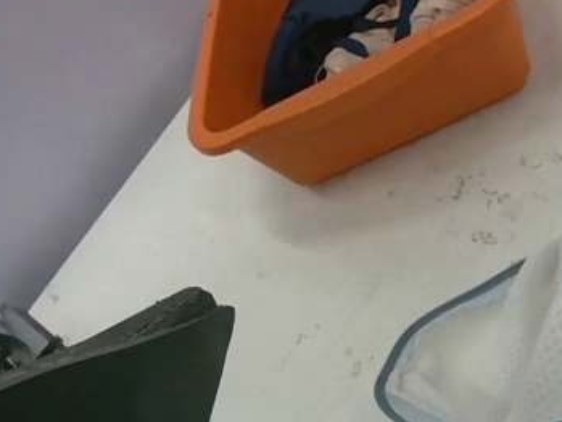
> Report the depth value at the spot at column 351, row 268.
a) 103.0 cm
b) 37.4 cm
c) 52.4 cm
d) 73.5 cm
c
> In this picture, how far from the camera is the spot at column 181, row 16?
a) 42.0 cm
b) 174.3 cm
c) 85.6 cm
c
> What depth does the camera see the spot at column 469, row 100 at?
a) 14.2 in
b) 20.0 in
b
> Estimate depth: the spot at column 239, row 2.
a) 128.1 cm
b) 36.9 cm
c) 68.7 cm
c
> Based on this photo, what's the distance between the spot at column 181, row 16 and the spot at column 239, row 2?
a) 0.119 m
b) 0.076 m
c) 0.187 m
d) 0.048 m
c
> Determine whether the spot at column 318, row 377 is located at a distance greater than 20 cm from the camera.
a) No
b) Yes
b
